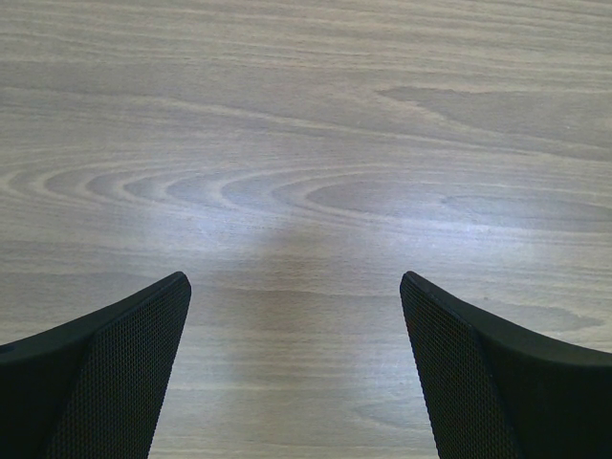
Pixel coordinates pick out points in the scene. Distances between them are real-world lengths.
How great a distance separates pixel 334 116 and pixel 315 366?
172mm

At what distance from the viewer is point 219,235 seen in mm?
249

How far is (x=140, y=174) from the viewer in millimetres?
245

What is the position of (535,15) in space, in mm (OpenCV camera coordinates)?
(166, -160, 272)

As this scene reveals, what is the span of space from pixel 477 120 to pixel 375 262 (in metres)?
0.127

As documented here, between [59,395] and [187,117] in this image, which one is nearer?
[59,395]

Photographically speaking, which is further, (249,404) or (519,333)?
(249,404)

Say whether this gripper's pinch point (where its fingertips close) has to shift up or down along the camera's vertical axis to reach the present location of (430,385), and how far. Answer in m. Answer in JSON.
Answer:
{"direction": "down", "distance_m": 0.028}

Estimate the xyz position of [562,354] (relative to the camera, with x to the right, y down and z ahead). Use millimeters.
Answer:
(47, 22, 68)

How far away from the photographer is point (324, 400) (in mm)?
254

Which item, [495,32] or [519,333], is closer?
[519,333]

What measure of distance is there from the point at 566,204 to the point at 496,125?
3.06 inches

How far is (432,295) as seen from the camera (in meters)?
0.115

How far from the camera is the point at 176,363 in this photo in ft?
0.805

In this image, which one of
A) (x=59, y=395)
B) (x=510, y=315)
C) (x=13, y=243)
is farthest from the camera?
(x=510, y=315)

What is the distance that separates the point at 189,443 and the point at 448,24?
340mm

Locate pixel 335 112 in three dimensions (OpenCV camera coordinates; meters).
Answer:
(0.018, -0.084, 0.257)

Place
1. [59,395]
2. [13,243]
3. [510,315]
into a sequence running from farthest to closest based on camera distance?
[510,315], [13,243], [59,395]

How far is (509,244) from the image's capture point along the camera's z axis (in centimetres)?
26.7

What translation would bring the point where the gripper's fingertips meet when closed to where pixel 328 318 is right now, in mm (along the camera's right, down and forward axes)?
(20, 39, 106)

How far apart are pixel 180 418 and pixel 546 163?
1.025ft

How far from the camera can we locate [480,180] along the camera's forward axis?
0.266m

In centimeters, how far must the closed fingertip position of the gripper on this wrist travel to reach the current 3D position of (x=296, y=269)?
10.4

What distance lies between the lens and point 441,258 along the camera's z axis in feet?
0.862

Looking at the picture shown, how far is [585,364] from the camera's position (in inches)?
2.21

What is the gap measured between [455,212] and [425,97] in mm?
85

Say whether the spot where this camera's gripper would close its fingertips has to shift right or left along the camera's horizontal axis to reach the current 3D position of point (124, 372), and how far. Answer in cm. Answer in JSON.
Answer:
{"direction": "left", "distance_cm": 4.2}
